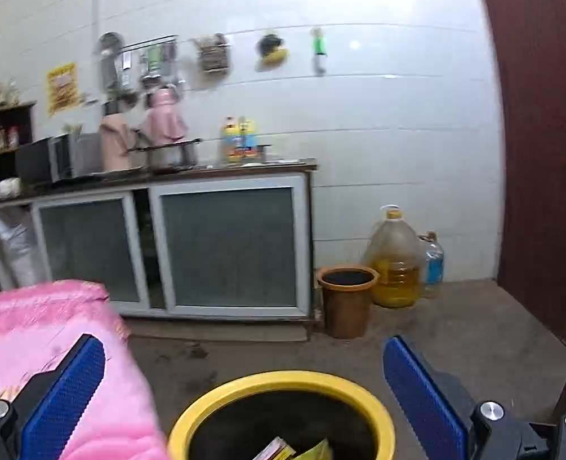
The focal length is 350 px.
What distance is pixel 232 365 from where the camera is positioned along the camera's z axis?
1.281 meters

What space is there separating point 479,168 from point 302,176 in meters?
1.185

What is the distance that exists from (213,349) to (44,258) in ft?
3.195

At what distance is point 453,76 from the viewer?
1637mm

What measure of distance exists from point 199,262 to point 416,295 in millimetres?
1118

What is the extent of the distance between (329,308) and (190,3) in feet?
5.804

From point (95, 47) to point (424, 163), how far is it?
205.7cm

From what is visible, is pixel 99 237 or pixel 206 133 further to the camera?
pixel 206 133

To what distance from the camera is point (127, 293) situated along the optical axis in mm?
1462

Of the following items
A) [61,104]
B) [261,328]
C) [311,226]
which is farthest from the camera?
[61,104]

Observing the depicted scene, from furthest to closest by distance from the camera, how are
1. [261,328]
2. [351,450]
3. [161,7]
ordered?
[161,7] > [261,328] > [351,450]

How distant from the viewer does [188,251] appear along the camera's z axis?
136.5cm

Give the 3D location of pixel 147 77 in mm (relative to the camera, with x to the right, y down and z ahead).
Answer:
(-744, -869, 1707)

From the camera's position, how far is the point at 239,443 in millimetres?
446

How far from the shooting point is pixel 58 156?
1.498 metres

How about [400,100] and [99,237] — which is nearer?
[99,237]

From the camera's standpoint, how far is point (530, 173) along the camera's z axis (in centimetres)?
142.5

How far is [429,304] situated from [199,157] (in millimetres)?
1469

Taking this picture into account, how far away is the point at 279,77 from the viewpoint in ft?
5.580

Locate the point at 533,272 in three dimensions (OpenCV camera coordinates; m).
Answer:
(1.308, 0.206, 1.439)

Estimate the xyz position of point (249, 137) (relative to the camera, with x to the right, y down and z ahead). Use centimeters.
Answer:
(-16.2, -46.5, 169.9)

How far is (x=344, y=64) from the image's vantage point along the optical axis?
5.463 ft

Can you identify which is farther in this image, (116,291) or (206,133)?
(206,133)
